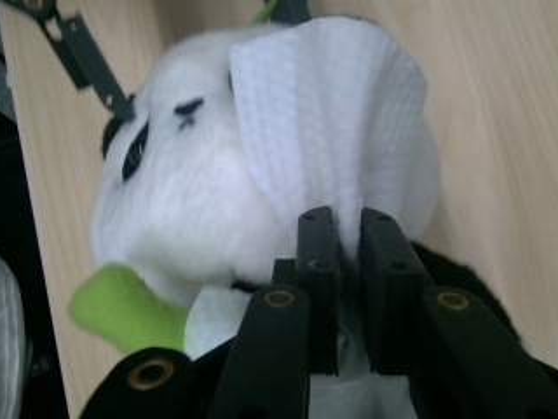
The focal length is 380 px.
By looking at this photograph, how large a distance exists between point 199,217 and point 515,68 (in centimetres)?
20.1

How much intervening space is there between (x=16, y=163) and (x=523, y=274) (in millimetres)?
411

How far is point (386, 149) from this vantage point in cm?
11.4

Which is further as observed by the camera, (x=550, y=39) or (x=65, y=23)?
(x=550, y=39)

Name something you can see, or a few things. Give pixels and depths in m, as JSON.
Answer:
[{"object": "white wipe", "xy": [332, 131], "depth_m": 0.102}, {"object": "panda", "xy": [187, 201], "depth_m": 0.120}]

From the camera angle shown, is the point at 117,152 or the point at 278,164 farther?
the point at 117,152

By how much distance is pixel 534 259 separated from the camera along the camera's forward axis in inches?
7.62

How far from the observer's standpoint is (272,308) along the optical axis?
0.224ft

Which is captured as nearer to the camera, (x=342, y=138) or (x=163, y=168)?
(x=342, y=138)

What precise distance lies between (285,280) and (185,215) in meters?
0.049

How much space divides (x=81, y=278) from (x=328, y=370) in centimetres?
18.5

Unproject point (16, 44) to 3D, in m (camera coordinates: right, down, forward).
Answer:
(-0.161, -0.101, 0.242)

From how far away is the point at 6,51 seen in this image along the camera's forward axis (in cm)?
24.2

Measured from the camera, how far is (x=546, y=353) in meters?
0.187

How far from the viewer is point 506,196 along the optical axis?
19.9 cm

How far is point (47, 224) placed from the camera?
22.5 centimetres

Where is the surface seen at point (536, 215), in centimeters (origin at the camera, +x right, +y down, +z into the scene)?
(14.0, 0.3, 19.6)

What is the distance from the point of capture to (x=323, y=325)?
77mm
